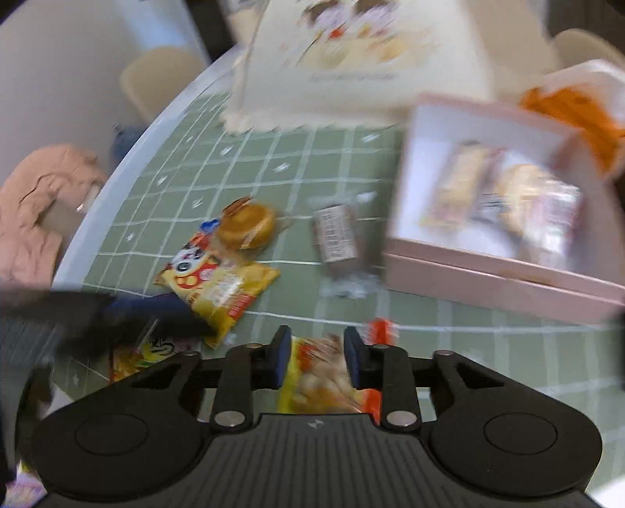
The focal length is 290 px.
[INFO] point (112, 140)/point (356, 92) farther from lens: point (112, 140)
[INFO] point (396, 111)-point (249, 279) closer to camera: point (249, 279)
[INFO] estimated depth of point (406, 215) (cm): 25.1
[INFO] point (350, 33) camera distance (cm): 28.9
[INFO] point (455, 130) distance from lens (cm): 27.3
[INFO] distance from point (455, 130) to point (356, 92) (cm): 13.7
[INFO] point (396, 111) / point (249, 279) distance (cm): 26.6
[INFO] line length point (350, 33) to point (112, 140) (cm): 212.2
